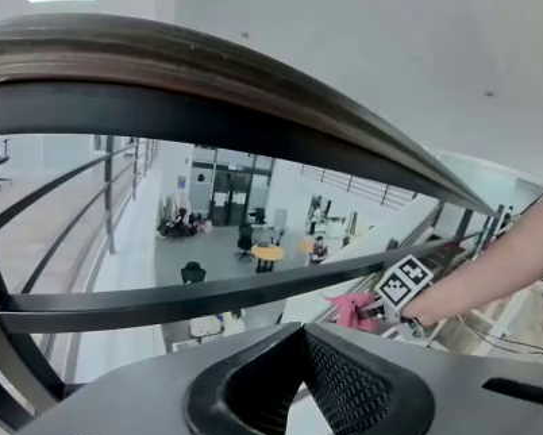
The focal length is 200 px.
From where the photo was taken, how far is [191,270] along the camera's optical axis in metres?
4.237

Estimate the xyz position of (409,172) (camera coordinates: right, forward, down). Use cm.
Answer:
(25.3, 32.3, -8.7)

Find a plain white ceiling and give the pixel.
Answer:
[266,15]

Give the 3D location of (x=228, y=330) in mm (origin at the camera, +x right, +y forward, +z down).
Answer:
(-789, 3329, 1969)

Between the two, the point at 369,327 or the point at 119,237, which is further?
the point at 119,237

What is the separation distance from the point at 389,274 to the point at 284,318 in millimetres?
3014

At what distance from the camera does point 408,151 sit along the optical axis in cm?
29.0

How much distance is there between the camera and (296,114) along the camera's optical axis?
0.194 metres

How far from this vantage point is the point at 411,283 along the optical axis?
312 millimetres

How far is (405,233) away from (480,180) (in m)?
3.406

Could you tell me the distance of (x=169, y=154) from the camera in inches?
273.79

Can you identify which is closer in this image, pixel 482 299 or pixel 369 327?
pixel 482 299

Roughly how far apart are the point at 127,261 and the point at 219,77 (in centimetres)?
153.8

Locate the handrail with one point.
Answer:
[199, 83]

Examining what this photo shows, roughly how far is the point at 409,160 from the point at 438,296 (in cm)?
25.0

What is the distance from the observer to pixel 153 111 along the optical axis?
0.499ft

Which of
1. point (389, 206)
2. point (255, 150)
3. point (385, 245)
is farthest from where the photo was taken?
point (389, 206)

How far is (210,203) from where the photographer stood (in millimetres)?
8533

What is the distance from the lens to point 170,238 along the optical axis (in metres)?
7.362
